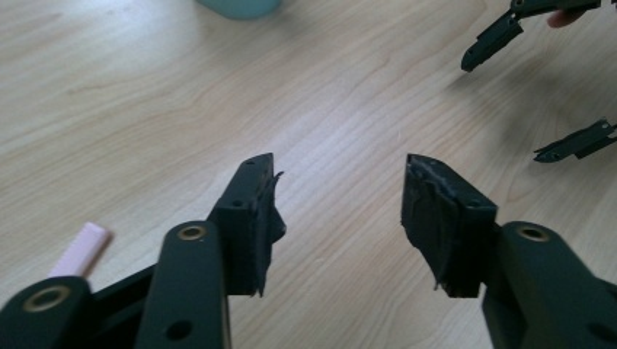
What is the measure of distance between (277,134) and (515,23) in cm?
16.9

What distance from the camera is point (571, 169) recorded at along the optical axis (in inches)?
9.09

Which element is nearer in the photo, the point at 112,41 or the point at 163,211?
the point at 163,211

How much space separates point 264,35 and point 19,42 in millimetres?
149

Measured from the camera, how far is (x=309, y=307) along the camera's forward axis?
0.16 m

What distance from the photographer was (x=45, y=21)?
19.9 cm

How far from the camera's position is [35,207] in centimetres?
15.7

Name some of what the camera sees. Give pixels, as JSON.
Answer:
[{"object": "teal cup", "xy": [237, 6]}]

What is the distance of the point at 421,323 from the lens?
168mm

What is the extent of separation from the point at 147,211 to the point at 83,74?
0.10m

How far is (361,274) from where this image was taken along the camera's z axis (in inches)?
6.80

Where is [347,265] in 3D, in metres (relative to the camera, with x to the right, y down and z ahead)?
(0.021, 0.050, 0.173)

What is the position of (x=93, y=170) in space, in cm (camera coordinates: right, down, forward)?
(-11.5, -0.2, 16.8)

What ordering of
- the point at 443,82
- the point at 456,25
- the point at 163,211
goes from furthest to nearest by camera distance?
the point at 456,25
the point at 443,82
the point at 163,211

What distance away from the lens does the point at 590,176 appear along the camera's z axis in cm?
23.2

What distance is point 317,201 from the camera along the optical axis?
185 mm

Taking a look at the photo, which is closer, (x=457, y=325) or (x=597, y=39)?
(x=457, y=325)

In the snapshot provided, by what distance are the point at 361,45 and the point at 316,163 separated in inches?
4.28
